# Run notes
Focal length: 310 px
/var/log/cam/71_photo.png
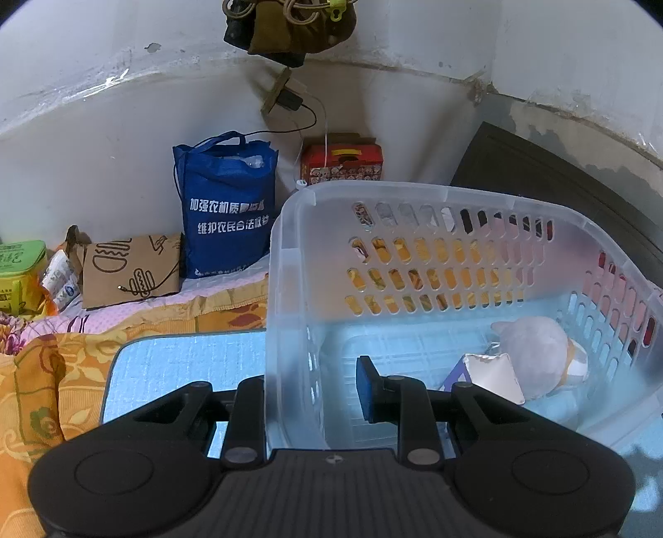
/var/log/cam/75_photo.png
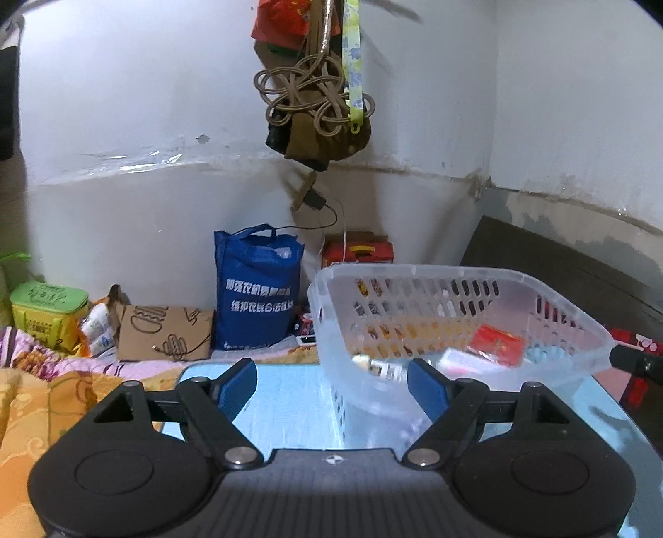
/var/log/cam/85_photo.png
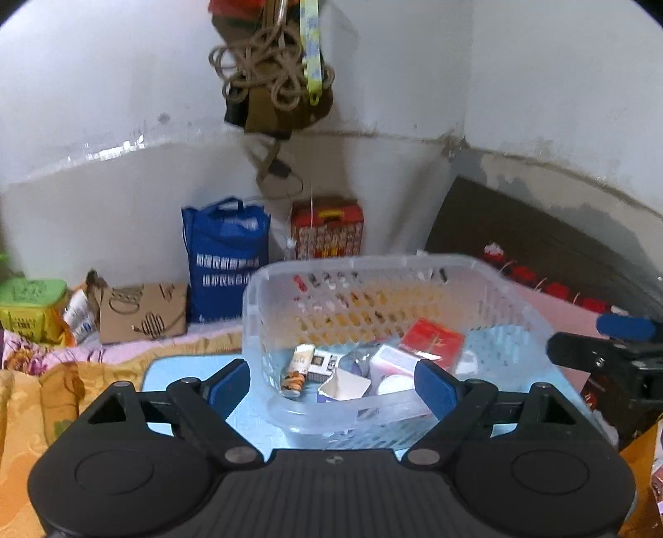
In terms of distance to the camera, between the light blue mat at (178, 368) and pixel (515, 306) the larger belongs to the light blue mat at (178, 368).
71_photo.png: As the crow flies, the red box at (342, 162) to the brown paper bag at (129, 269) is sixty-eight centimetres.
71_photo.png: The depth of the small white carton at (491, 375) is seventeen centimetres.
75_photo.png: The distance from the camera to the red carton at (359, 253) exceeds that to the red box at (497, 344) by seventy-nine centimetres.
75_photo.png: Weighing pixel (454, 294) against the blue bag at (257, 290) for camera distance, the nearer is pixel (454, 294).
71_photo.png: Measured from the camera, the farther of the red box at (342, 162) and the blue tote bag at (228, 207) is the red box.
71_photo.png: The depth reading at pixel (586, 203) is sixty-eight centimetres.
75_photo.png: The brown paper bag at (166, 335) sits eighty-two centimetres from the camera.
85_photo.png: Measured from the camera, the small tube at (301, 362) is thirty-four centimetres away.
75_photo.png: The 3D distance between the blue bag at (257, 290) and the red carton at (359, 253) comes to thirty-nine centimetres.
